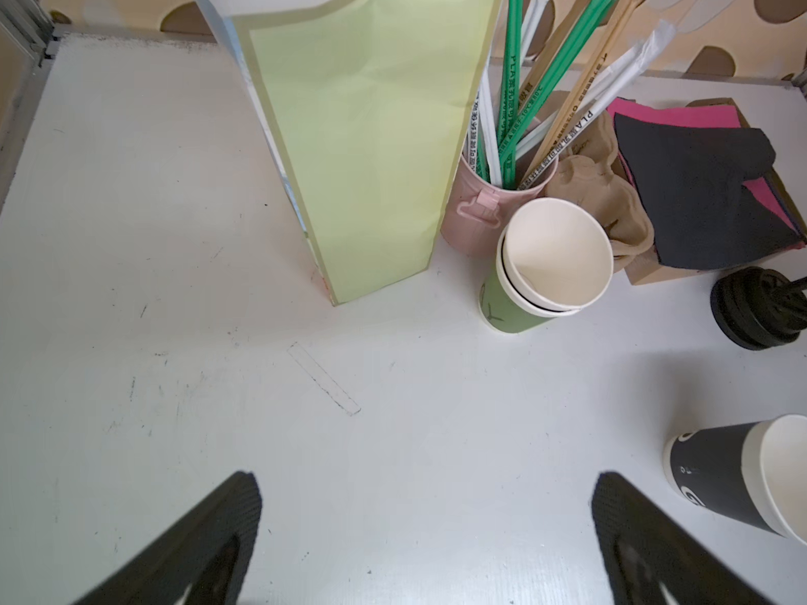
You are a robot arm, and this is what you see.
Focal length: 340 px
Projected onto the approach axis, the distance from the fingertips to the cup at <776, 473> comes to thirteen centimetres.
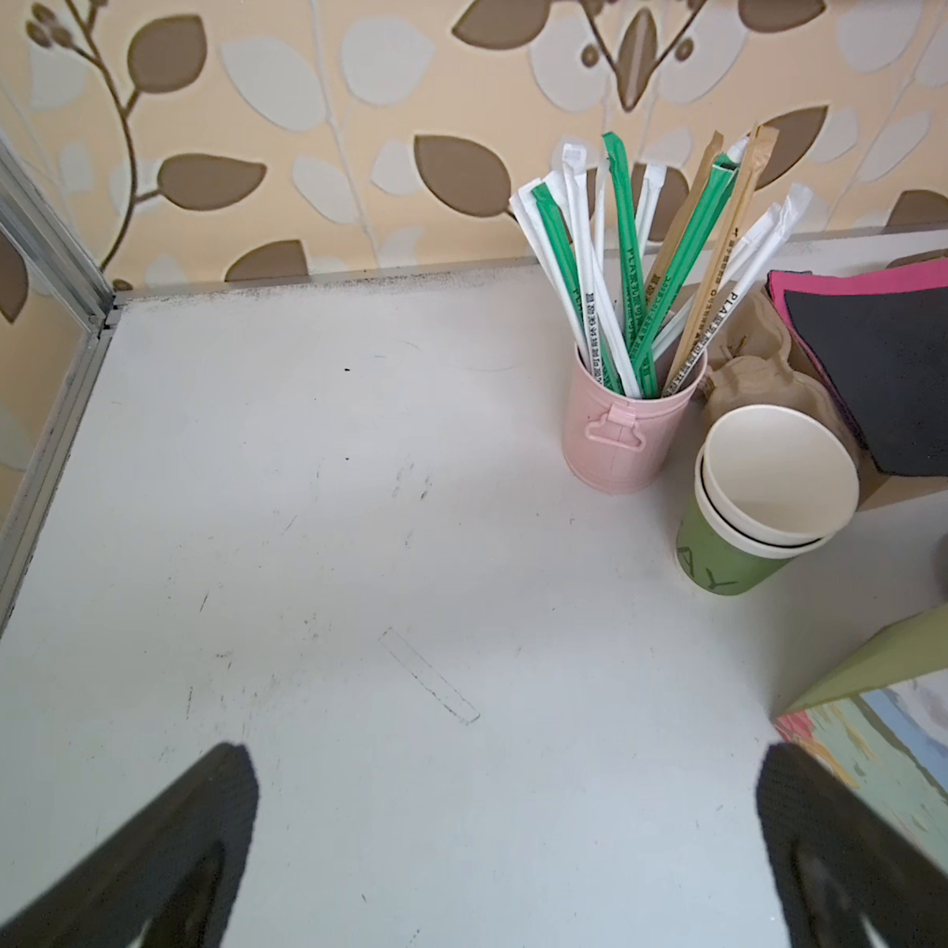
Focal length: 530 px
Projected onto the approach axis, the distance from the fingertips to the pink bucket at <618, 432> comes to thirty centimetres.
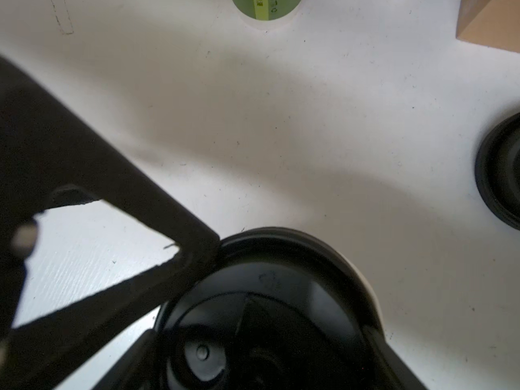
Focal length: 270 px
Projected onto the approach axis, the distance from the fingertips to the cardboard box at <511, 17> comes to sixteen centimetres.
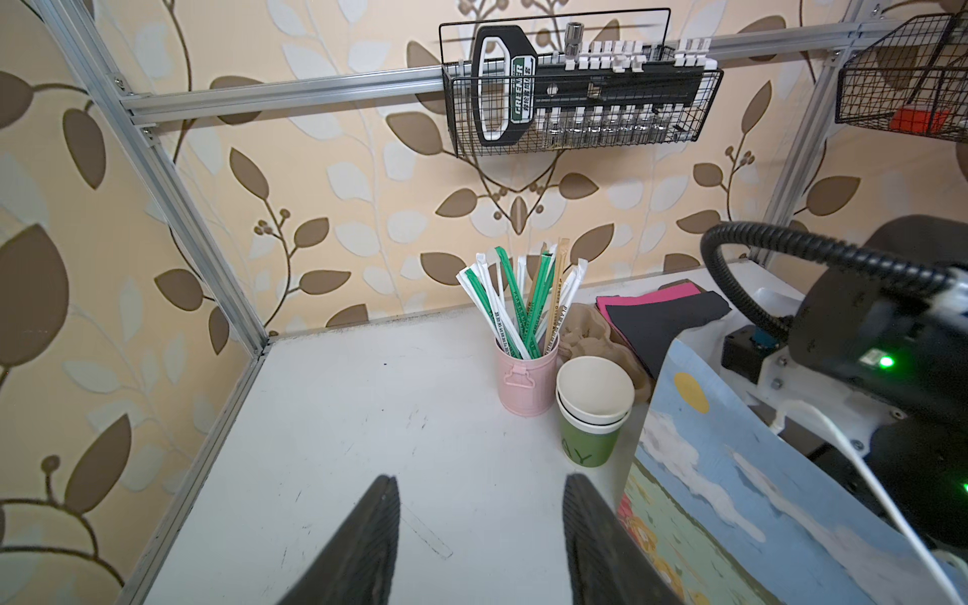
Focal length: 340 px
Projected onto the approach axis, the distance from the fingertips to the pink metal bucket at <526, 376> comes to thirty-two centimetres.
